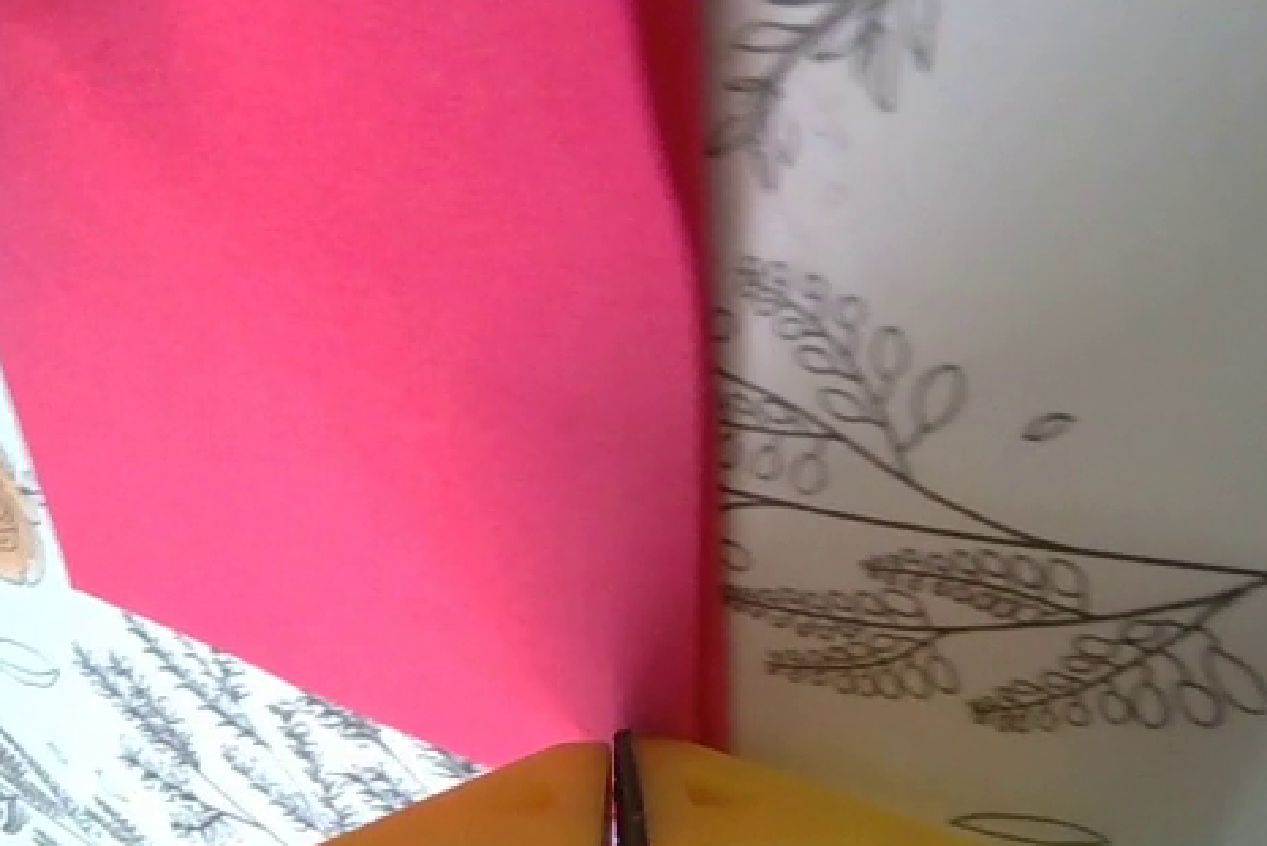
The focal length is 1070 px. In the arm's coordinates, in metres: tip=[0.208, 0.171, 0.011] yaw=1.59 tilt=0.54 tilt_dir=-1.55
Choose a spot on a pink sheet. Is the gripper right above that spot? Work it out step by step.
Pink sheet: pixel (324, 218)
Going straight down, the gripper lands at: (645, 754)
Error right in the image ≈ -0.028 m
Error up in the image ≈ 0.047 m
Image right, in the arm's axes = (cos(yaw), sin(yaw)) = (cos(1.59), sin(1.59)) = (-0.019, 1.000)
Image up, in the arm's axes = (-sin(yaw), cos(yaw)) = (-1.000, -0.019)
Move = error right · image right + error up · image up = -0.028 · (-0.019, 1.000) + 0.047 · (-1.000, -0.019) = (-0.046, -0.029) m
Goal = tip + move = (0.208, 0.171) + (-0.046, -0.029) = (0.162, 0.142) m
Distance to move = √((-0.046)² + (-0.029)²) = 0.054 m
Lined up (within 0.02 m)? 0.054 ≥ 0.02, so no
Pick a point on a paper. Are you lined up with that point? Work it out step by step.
Paper: pixel (1094, 14)
Going straight down, the gripper lands at: (645, 754)
Error right in the image ≈ 0.027 m
Error up in the image ≈ 0.065 m
Image right, in the arm's axes = (cos(yaw), sin(yaw)) = (cos(1.59), sin(1.59)) = (-0.019, 1.000)
Image up, in the arm's axes = (-sin(yaw), cos(yaw)) = (-1.000, -0.019)
Move = error right · image right + error up · image up = 0.027 · (-0.019, 1.000) + 0.065 · (-1.000, -0.019) = (-0.066, 0.026) m
Goal = tip + move = (0.208, 0.171) + (-0.066, 0.026) = (0.142, 0.197) m
Distance to move = √((-0.066)² + 0.026²) = 0.071 m
Lined up (within 0.02 m)? 0.071 ≥ 0.02, so no
